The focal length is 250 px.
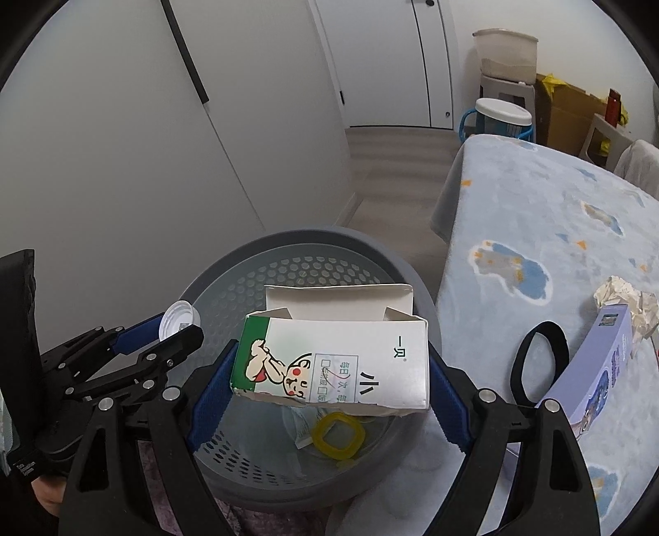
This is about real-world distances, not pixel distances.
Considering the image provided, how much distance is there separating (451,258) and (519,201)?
14.8cm

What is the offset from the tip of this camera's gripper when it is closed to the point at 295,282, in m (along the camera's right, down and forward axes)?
(-0.045, -0.029, 0.190)

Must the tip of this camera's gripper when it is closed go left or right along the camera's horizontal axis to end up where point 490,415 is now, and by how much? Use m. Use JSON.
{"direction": "right", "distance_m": 0.048}

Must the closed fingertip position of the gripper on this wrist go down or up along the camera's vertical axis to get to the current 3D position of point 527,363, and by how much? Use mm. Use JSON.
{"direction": "down", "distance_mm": 29}

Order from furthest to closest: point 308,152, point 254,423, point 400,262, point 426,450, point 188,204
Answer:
point 308,152 > point 188,204 > point 254,423 > point 400,262 > point 426,450

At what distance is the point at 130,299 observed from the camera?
330 millimetres

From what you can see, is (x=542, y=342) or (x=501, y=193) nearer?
(x=542, y=342)

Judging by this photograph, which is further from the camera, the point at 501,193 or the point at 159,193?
the point at 159,193

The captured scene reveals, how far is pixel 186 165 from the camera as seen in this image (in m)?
0.37

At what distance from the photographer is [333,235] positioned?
25.0cm

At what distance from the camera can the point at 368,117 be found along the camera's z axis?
5.232ft

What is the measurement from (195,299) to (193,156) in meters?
0.29

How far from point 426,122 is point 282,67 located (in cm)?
134.9

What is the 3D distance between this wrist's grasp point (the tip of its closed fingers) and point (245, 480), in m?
0.14

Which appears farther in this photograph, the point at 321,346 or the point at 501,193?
the point at 501,193

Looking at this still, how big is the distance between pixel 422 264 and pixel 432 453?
732 millimetres

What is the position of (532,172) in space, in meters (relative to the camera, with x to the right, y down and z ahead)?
(0.313, -0.160, 0.273)

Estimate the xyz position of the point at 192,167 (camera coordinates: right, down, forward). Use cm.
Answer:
(-25.1, -19.9, 38.3)

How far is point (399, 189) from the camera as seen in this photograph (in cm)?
108.2

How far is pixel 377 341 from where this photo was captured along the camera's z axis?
0.09 metres

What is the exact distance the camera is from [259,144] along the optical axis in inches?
20.07

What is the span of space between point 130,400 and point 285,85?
70.2 cm

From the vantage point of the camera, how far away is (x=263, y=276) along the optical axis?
30.4cm

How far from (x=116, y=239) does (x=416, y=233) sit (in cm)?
89.2

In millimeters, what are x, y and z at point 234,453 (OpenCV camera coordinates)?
(-95, 176, 193)

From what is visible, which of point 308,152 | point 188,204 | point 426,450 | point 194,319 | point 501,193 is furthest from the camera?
point 308,152

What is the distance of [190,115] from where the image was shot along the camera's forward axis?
0.34 meters
